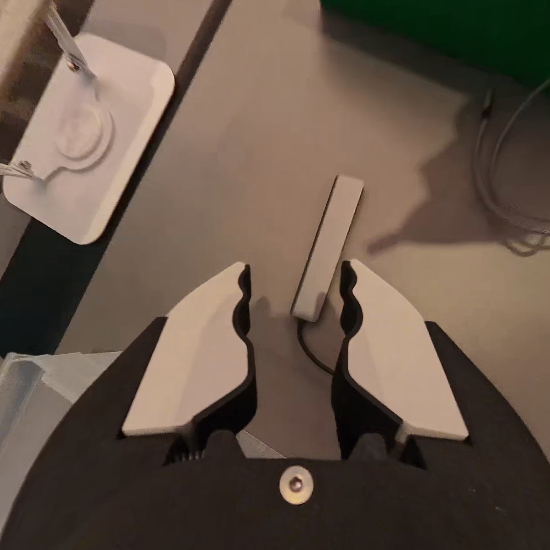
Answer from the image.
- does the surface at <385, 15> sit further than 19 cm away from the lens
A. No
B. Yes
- B. Yes
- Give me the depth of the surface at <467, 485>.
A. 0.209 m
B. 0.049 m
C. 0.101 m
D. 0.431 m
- B. 0.049 m
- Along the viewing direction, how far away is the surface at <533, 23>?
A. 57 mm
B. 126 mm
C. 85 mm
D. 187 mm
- D. 187 mm
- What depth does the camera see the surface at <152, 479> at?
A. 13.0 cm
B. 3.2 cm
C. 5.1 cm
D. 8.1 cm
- C. 5.1 cm
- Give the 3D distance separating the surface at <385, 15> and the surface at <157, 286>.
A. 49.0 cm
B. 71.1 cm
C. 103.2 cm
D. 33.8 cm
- D. 33.8 cm
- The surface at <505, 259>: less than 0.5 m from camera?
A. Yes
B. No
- A. Yes
